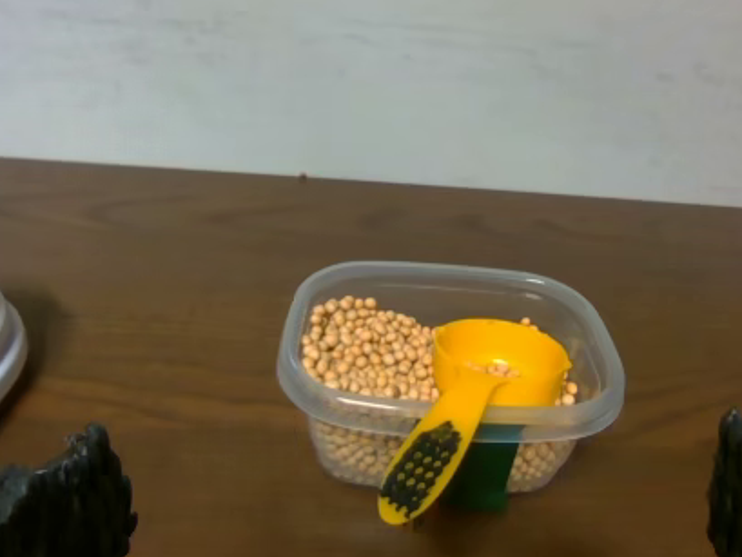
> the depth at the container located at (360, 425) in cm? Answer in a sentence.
The container located at (360, 425) lies at roughly 23.8 centimeters from the camera.
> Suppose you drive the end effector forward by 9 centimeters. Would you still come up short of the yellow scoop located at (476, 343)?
Yes.
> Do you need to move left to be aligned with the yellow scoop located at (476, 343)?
No.
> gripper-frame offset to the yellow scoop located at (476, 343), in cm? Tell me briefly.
Go 3.6 centimeters right, 9.0 centimeters down and 19.6 centimeters forward.
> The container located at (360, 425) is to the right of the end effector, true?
No.
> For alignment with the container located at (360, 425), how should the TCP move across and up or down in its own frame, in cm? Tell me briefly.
Go 1.9 centimeters left and 8.2 centimeters down.
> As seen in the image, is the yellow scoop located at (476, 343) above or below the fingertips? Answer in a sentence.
The yellow scoop located at (476, 343) appears above the fingertips in the image.
